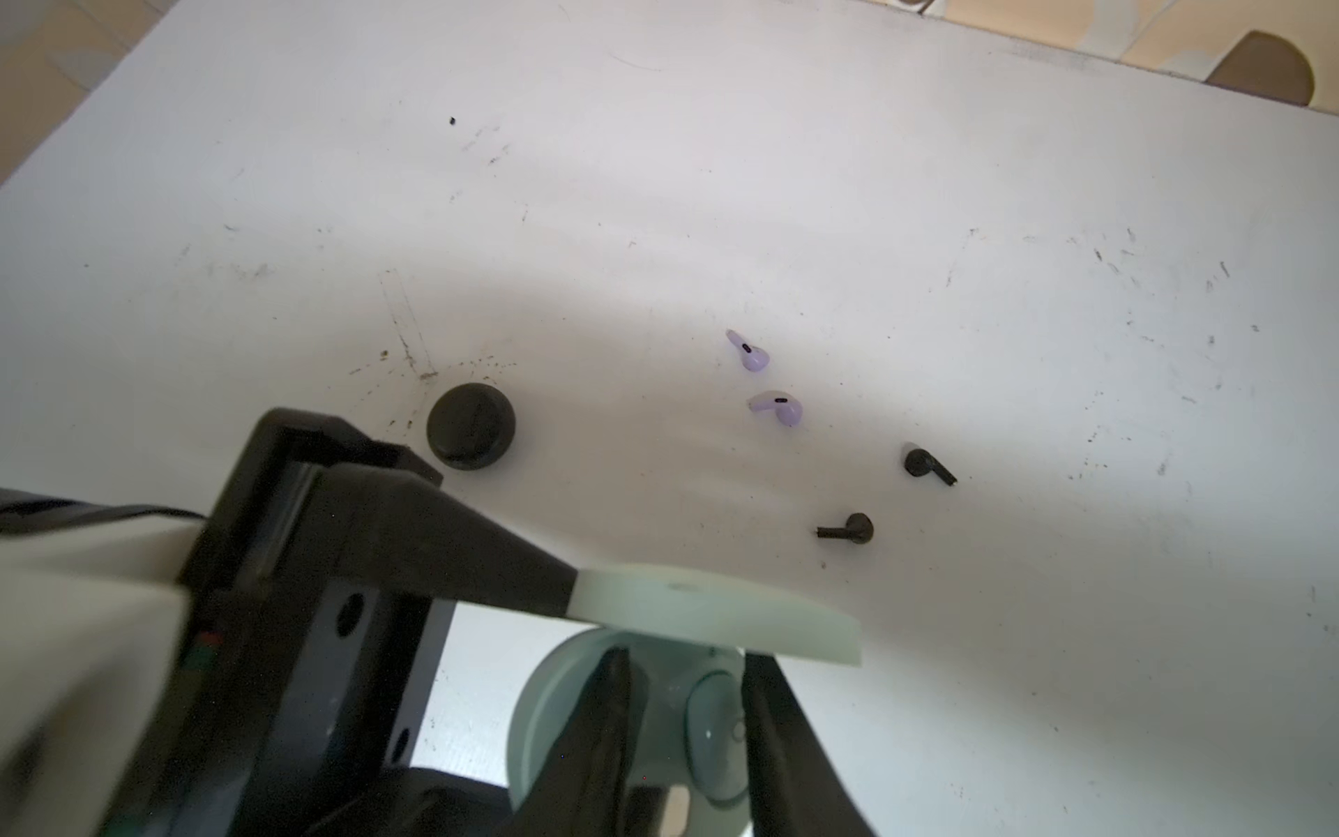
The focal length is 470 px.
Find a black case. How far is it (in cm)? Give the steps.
Location: (471, 426)
Endpoints: (441, 396), (501, 456)
Span in pixels = sqrt((501 - 441)^2 + (456 - 396)^2) = 85 px
True span ≈ 4.9 cm
Depth = focal length * true span / span in pixels = 470 * 4.9 / 85 = 27.1 cm
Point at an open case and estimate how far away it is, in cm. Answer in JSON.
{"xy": [532, 731], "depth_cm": 8.7}
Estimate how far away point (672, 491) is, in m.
0.28
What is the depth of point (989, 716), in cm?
25.2
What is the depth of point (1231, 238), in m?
0.37
